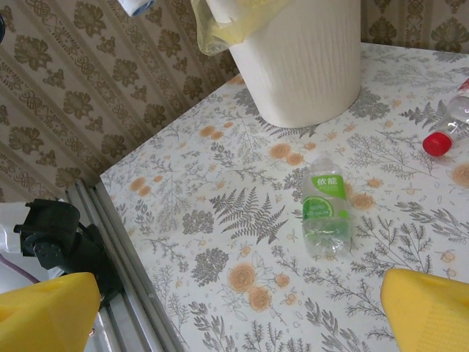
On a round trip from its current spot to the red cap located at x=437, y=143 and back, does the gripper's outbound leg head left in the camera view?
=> no
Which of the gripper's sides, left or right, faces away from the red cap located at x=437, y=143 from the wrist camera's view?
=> left
